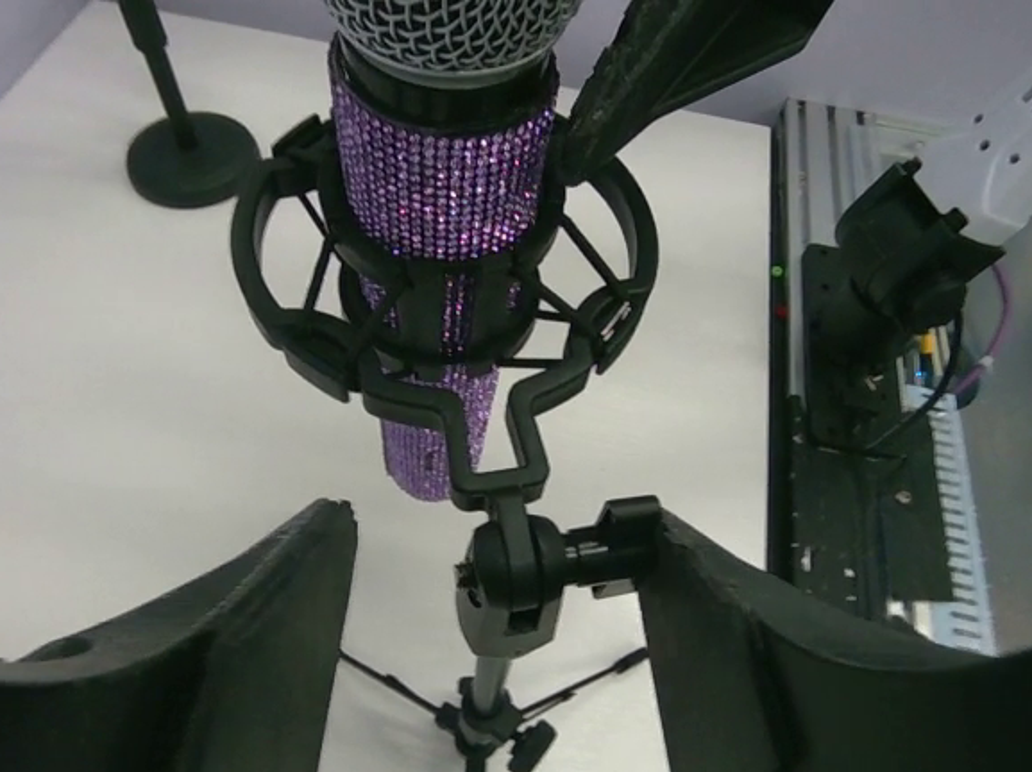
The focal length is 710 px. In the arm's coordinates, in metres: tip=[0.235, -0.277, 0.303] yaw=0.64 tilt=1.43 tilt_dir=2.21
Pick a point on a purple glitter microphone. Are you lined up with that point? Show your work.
Purple glitter microphone: pixel (444, 88)
Going straight down, the gripper lands at: (491, 518)
Error right in the image ≈ -0.010 m
Error up in the image ≈ 0.042 m
Image right, in the arm's axes = (cos(yaw), sin(yaw)) = (cos(0.64), sin(0.64)) = (0.802, 0.597)
Image up, in the arm's axes = (-sin(yaw), cos(yaw)) = (-0.597, 0.802)
Move = error right · image right + error up · image up = -0.010 · (0.802, 0.597) + 0.042 · (-0.597, 0.802) = (-0.033, 0.028) m
New position = tip + move = (0.235, -0.277) + (-0.033, 0.028) = (0.202, -0.249) m
Length of the move = √((-0.033)² + 0.028²) = 0.043 m
Lined up (within 0.02 m)? 0.043 ≥ 0.02, so no
